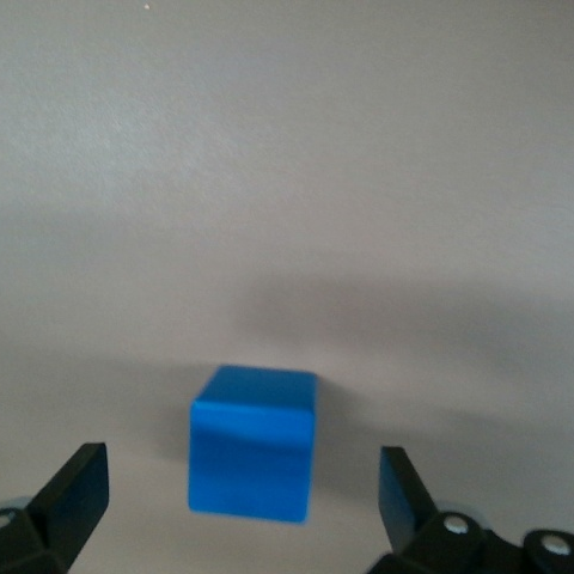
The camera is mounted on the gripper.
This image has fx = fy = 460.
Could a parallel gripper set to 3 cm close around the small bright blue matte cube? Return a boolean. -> False
